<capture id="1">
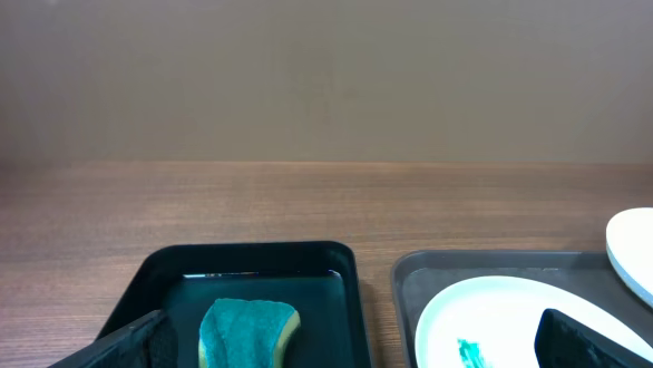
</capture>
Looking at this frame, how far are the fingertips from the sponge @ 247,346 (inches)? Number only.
7.4
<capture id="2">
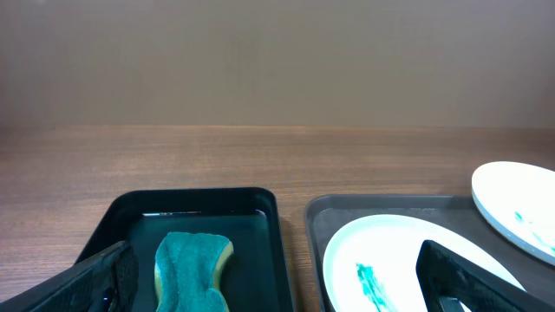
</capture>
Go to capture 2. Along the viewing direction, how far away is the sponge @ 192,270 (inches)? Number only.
9.9
